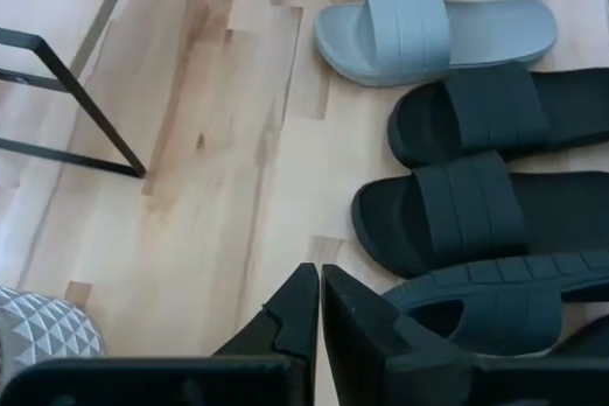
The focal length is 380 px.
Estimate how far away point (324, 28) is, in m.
0.403
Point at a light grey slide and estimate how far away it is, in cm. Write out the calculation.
Pixel: (393, 42)
Edges: (317, 43), (553, 43)
Size in the image = 553 - 317 = 236 px
True size: about 24.8 cm
Depth = focal length * true size / size in the image = 380 * 24.8 / 236 = 39.9 cm
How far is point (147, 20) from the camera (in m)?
0.455
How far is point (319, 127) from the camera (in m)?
0.403
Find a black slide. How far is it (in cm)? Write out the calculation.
Pixel: (512, 111)
Edges: (511, 63), (523, 155)
Size in the image = sqrt((523 - 511)^2 + (155 - 63)^2) = 93 px
True size: about 9.0 cm
Depth = focal length * true size / size in the image = 380 * 9.0 / 93 = 36.8 cm
